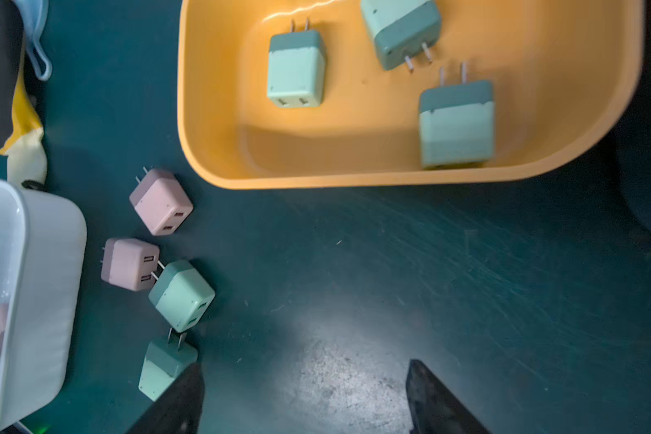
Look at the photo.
- Pulling the pink plug at column 160, row 200 to centre it in the picture: is the leading edge its right or left side?
- right
- Placing a thin print of this photo face down on a lightbox and looking down through the paper, which side would the yellow bin at column 555, row 46 appear on: right or left?
- left
- In an image editor, if I drag the pink plug at column 160, row 200 horizontally until it overlaps the gripper, which direction, right or left, do I drag?
- right
- Pushing the yellow bin at column 555, row 46 from its left side in the image, would it travel toward the middle or the edge of the photo?
- the edge
